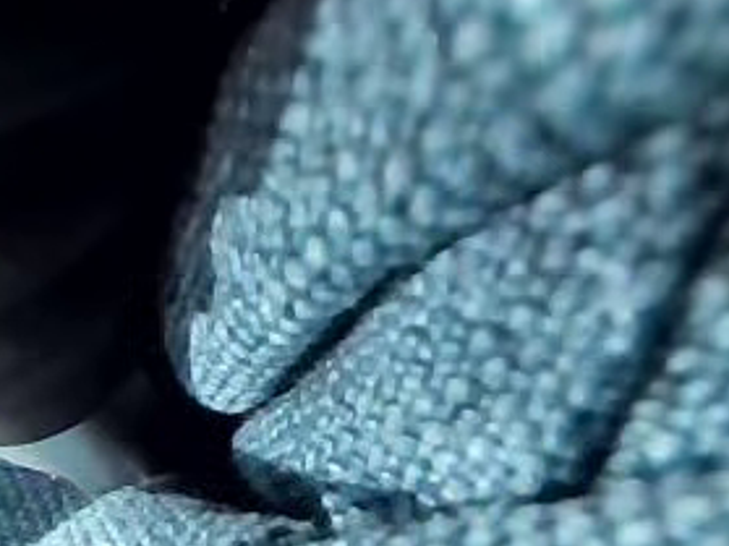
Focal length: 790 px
Operator: At what distance from the camera does the spot at pixel 518,158 appear (centimetres)? Leave out the unit.
Robot: 5.1
Operator: the depth at the spot at pixel 299,312 (centimetres)? Leave out the unit.
Robot: 5.9
Operator: Guess how far the spot at pixel 307,244 is from the lens. (in centimetres) Leave out the unit.
Robot: 5.7
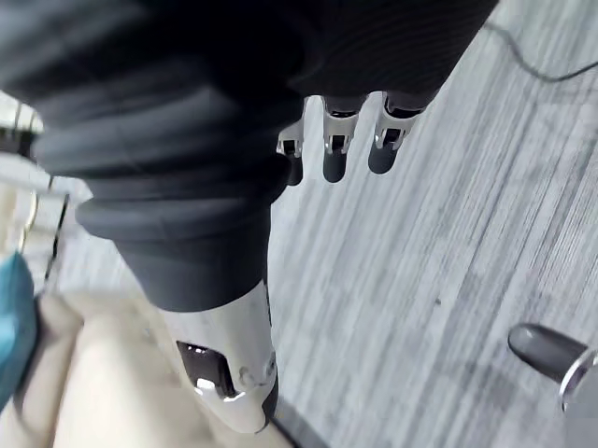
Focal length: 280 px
Operator: At what distance from the camera does the spot at pixel 260,314 appear (centimetres)? Leave out the unit.
Robot: 7.6
Operator: the depth at the spot at pixel 445,196 (centimetres)? Leave out the unit.
Robot: 59.4
Operator: Guess how far the spot at pixel 548,171 is from the lens. (in centimetres) Leave out the unit.
Robot: 49.2
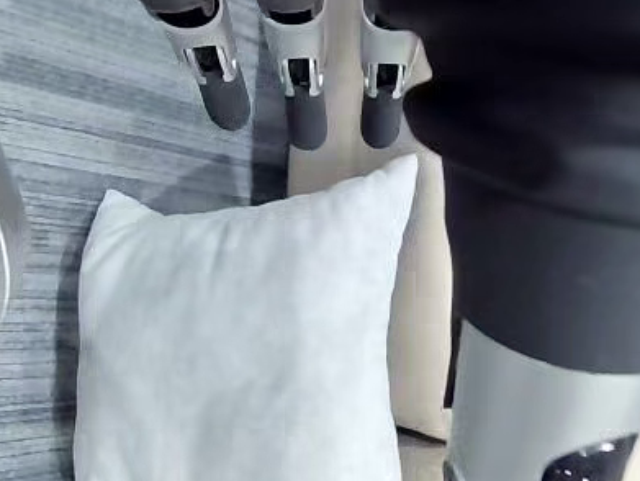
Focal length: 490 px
Operator: At what distance from the camera does the spot at pixel 108,46 appear (centimetres)? Leave out the unit.
Robot: 62.9
Operator: the depth at the spot at pixel 338,306 (centimetres)? Leave out the unit.
Robot: 42.4
Operator: Guess how far the spot at pixel 333,275 is from the lens. (in centimetres) Leave out the unit.
Robot: 42.9
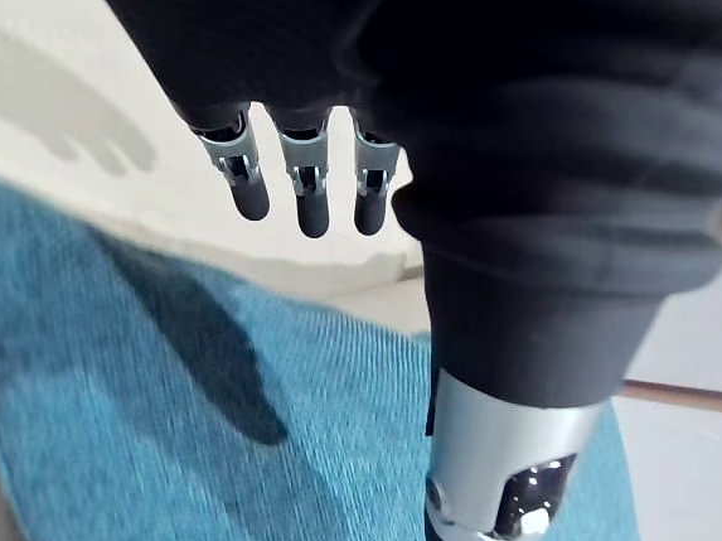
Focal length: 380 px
Operator: At what distance from the camera does the spot at pixel 515,433 appear (centimetres)? Leave out the unit.
Robot: 6.7
Operator: the depth at the spot at pixel 338,80 (centimetres)? Leave out the unit.
Robot: 7.4
Operator: Guess how far the spot at pixel 629,44 is from the lens. (in centimetres) Leave out the unit.
Robot: 4.3
